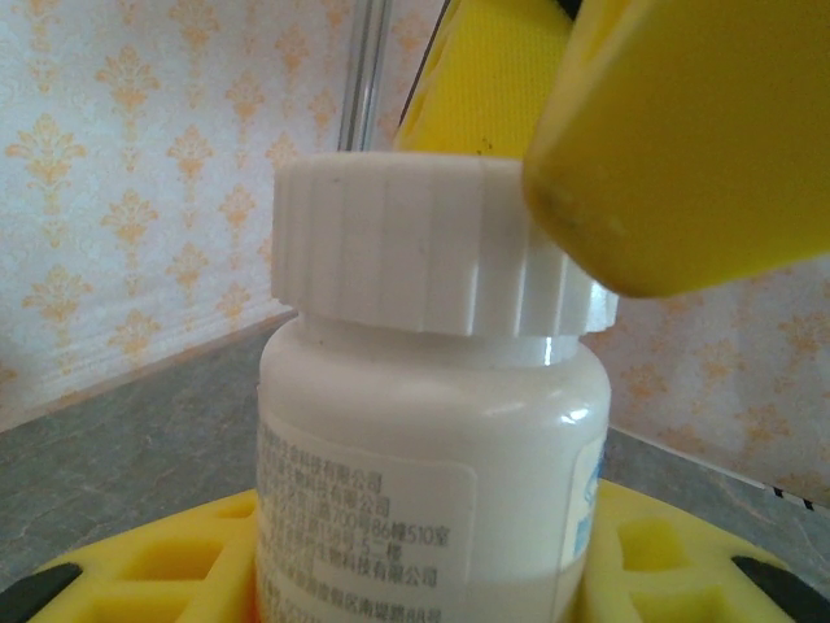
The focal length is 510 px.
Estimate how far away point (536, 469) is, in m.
0.052
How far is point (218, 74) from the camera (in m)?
0.525
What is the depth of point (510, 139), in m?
0.092
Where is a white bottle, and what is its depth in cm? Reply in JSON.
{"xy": [433, 396], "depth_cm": 5.0}
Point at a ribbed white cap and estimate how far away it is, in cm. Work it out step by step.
Location: (402, 240)
Edges: (440, 332), (452, 156)
Size in the image = √((452 − 440)² + (332 − 156)²) = 176 px
Real size ≈ 1.6 cm
Distance from the camera = focal length × real size / size in the image = 510 × 1.6 / 176 = 4.6 cm
